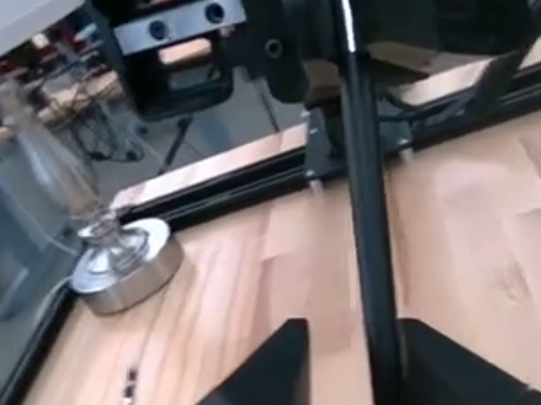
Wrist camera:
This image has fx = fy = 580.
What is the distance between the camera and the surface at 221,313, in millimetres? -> Maybe 550 mm.
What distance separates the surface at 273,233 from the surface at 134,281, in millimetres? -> approx 159 mm
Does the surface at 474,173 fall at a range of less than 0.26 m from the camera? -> nope
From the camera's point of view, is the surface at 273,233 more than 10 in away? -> yep
